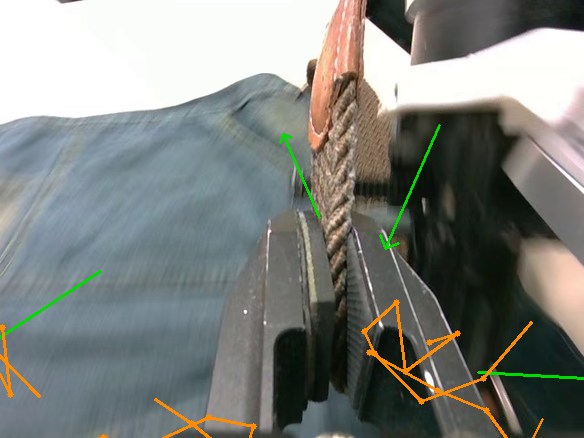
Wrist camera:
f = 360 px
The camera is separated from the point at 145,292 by 8 inches.
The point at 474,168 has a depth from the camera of 4 inches.
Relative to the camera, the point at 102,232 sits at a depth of 10 inches.
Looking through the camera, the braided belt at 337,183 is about 3 inches away.
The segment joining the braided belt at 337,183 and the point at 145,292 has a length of 7 inches.
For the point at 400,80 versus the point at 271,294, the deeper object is the point at 400,80.
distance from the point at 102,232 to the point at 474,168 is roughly 9 inches
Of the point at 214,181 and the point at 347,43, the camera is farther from the point at 214,181.
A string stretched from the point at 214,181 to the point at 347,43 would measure 8 inches.
